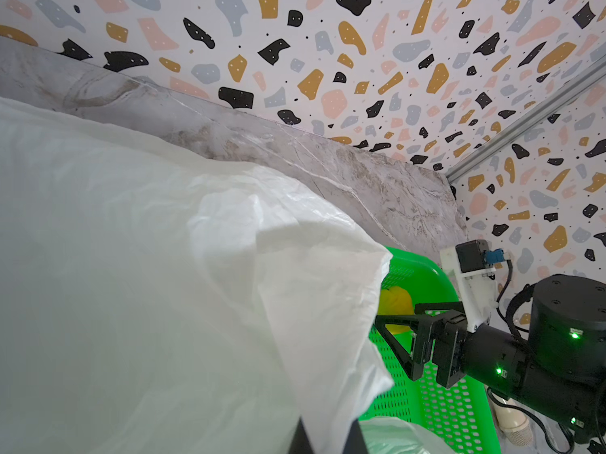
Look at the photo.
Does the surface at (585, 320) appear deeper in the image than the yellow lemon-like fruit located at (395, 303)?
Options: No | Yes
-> No
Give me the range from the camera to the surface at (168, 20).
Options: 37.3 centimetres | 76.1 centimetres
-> 37.3 centimetres
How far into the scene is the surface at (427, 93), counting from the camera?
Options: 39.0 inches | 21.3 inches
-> 21.3 inches
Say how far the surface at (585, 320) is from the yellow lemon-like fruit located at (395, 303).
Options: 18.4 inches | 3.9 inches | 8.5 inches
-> 8.5 inches
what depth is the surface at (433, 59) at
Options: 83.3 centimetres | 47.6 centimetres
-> 47.6 centimetres
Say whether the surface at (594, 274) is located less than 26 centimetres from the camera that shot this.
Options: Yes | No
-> No
